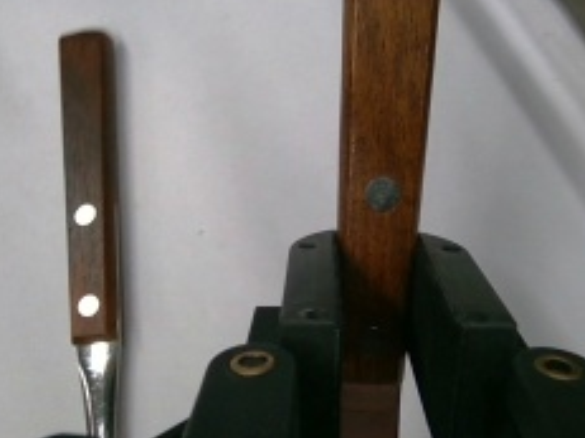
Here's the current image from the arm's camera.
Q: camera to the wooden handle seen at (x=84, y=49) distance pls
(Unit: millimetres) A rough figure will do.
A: ~172 mm.
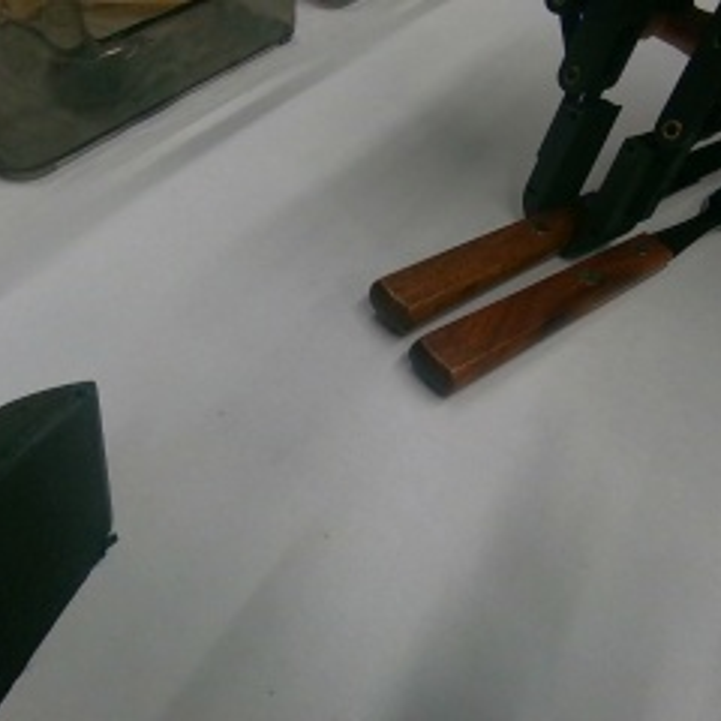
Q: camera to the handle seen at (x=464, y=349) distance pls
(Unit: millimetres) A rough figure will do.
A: ~167 mm.
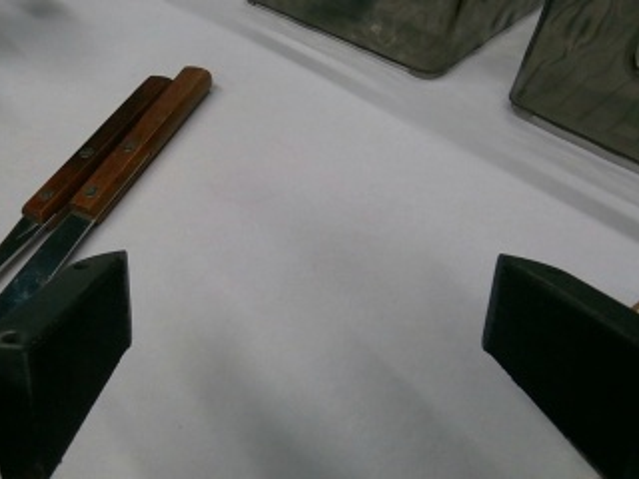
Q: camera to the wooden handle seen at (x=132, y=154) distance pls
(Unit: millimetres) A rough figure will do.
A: ~185 mm.
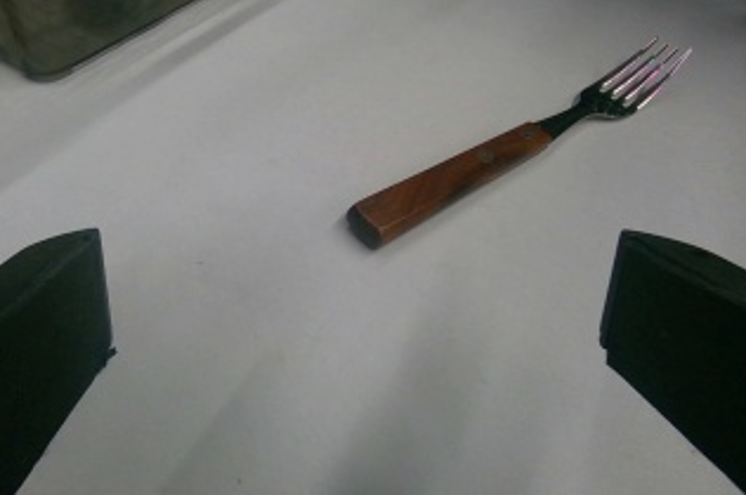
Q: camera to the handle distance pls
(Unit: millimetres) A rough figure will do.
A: ~169 mm.
